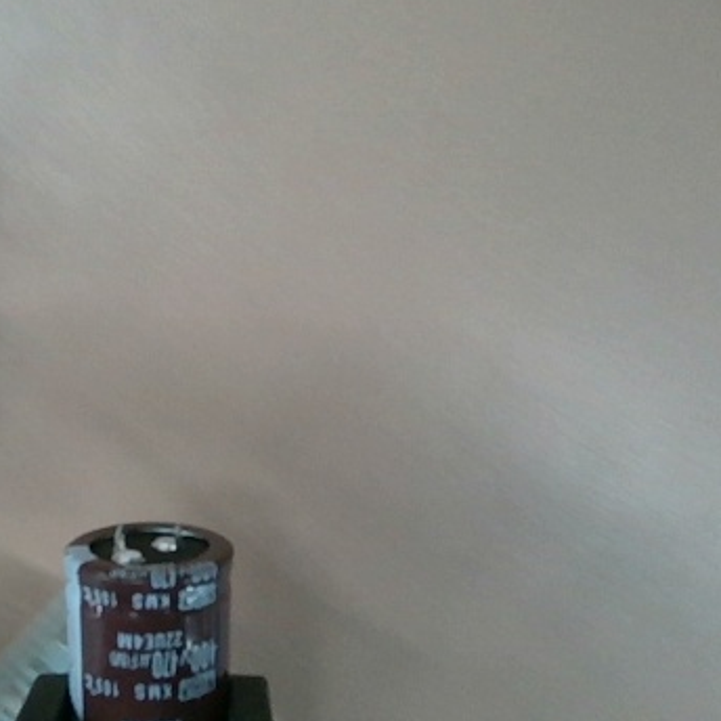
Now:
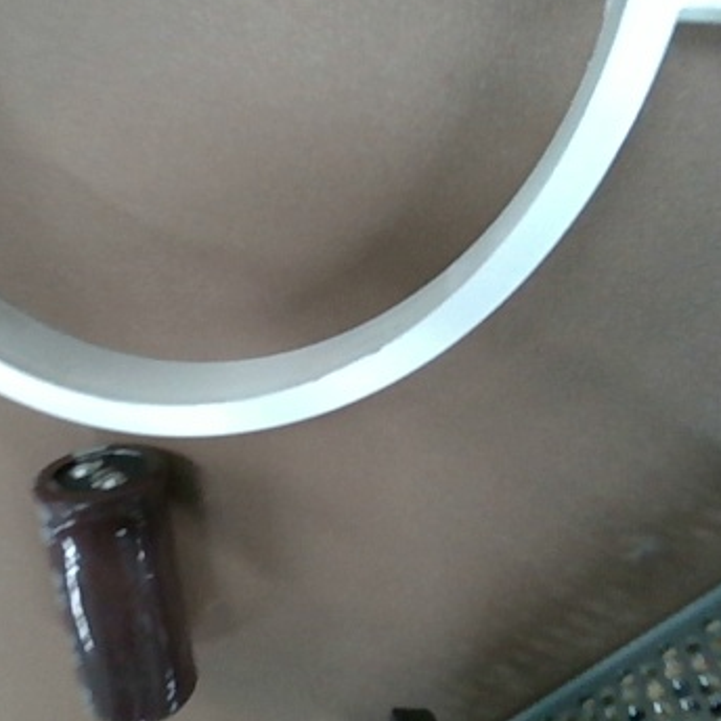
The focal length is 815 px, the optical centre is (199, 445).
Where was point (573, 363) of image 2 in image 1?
out of view
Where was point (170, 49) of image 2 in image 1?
out of view
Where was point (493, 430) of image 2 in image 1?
out of view
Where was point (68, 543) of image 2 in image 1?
out of view
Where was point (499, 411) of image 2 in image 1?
out of view
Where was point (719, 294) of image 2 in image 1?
out of view
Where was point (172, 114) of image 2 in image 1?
out of view
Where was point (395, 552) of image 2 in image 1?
out of view
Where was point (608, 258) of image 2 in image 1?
out of view
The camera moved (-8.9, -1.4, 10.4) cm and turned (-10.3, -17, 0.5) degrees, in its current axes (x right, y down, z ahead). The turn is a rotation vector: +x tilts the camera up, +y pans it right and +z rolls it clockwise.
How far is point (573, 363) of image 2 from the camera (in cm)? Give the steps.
Same point in image 1: out of view, so can't triangulate
Estimated depth: about 16.0 cm
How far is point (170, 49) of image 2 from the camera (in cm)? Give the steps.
Same point in image 1: out of view, so can't triangulate
Estimated depth: about 15.4 cm
